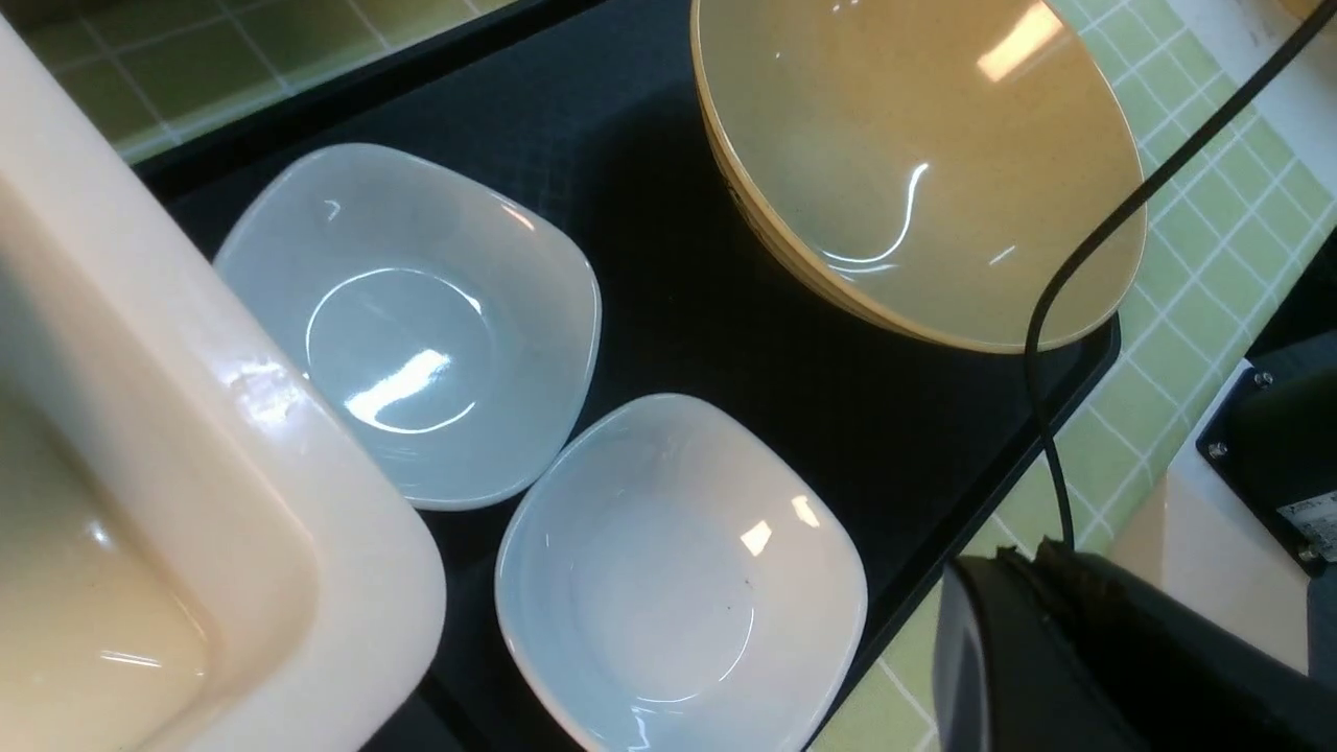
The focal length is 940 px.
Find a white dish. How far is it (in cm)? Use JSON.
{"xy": [411, 283], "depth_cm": 35.0}
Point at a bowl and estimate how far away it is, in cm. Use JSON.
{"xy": [916, 126], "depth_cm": 46.5}
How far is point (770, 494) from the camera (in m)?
0.36
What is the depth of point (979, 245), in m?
0.44
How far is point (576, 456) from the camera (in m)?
0.33
